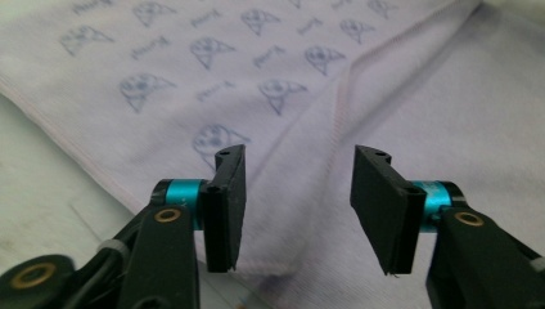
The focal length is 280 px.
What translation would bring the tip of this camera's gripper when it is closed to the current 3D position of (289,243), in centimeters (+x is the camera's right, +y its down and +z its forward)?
(-0.2, 3.2, 1.1)

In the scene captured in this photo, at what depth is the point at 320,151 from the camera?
6.44 inches

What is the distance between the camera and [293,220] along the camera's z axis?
0.431 ft

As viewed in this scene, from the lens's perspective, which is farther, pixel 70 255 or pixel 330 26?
pixel 330 26

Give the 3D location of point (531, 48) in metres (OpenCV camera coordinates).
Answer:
(0.253, -0.104, 0.272)

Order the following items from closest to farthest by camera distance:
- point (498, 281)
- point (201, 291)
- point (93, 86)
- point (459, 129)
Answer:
point (498, 281), point (201, 291), point (93, 86), point (459, 129)

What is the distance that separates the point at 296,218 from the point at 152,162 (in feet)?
0.250

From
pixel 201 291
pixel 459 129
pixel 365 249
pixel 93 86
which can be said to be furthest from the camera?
pixel 459 129

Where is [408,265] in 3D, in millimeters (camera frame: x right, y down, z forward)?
(35, 29, 72)

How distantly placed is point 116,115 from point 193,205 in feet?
0.368

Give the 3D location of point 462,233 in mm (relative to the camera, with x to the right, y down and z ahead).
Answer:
(44, 18, 64)

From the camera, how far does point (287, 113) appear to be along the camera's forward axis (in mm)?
180

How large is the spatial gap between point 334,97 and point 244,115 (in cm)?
6.2

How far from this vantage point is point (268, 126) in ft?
0.568

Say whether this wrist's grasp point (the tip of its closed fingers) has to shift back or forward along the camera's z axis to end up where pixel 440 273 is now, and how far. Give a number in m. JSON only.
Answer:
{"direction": "back", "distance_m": 0.045}

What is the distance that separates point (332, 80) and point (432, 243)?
12.2 cm

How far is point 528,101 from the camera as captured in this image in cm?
22.7

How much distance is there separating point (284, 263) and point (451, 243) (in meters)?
0.082

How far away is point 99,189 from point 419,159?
0.604 ft

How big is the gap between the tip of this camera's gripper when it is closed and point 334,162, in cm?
5.9

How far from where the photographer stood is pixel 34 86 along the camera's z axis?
158mm

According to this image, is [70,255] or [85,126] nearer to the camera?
[70,255]

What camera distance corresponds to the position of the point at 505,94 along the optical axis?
0.748 feet

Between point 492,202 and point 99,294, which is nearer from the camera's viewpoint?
point 99,294

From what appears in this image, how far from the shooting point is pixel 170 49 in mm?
195

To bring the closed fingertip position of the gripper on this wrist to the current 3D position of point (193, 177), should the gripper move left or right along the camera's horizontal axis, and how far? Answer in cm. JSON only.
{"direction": "left", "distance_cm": 4.9}

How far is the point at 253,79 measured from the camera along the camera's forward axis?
0.636 feet
